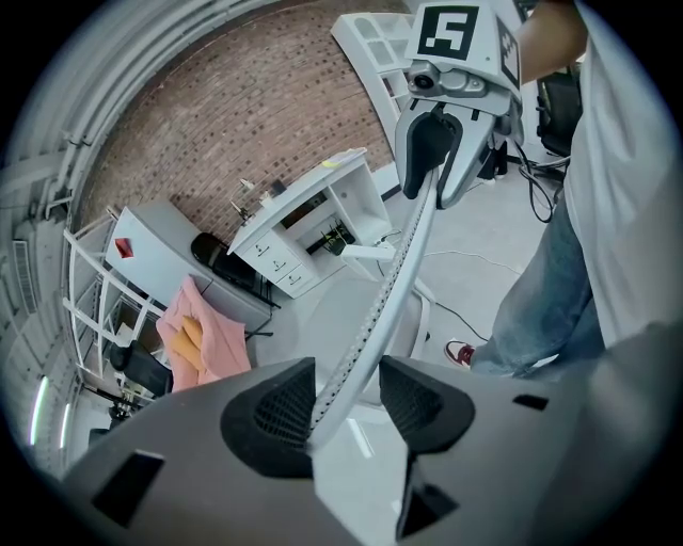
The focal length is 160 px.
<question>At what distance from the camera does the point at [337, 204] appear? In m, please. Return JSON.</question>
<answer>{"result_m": 1.185}</answer>
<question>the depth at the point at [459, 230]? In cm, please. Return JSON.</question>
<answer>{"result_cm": 105.1}</answer>
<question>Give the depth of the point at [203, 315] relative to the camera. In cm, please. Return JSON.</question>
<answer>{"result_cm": 84.2}</answer>
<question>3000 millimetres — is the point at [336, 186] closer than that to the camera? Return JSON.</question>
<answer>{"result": true}</answer>
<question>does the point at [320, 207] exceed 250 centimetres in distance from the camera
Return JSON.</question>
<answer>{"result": false}</answer>
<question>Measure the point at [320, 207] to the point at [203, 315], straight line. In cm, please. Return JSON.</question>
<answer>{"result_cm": 135.0}</answer>
